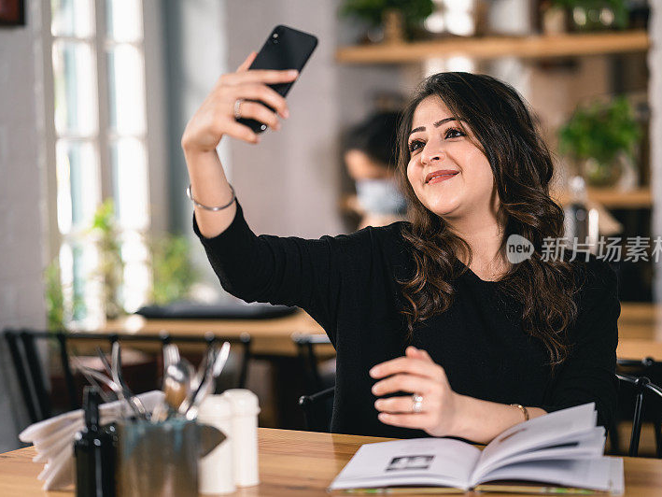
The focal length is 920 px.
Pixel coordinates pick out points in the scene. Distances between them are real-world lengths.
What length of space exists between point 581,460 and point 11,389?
1.77 meters

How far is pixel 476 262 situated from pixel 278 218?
7.49 feet

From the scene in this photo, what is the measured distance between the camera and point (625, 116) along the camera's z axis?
340 cm

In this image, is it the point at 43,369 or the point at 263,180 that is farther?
the point at 263,180

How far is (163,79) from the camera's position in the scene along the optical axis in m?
3.97

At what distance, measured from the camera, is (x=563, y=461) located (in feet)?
3.73

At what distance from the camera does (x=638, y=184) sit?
142 inches

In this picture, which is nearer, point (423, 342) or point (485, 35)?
point (423, 342)

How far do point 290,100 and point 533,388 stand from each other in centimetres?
259

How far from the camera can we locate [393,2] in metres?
3.88

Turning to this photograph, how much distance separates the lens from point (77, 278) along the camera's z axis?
3.58 m

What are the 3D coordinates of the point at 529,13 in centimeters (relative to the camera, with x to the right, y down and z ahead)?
(108, -127, 500)

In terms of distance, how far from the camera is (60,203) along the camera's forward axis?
3.50m

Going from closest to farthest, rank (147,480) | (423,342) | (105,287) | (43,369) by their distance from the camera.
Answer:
(147,480) → (423,342) → (43,369) → (105,287)

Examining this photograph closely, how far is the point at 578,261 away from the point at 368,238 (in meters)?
0.39

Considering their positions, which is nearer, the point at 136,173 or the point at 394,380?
the point at 394,380

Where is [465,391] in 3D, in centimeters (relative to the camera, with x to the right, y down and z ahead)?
(23, 24, 156)

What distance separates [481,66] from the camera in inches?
215

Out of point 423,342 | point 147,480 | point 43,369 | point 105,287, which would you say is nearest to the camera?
point 147,480

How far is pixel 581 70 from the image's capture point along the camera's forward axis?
5.30 meters

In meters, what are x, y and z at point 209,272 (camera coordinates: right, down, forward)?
(-0.51, 0.10, 3.87)

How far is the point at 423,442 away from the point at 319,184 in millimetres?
2817

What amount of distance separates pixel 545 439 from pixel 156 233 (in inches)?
119
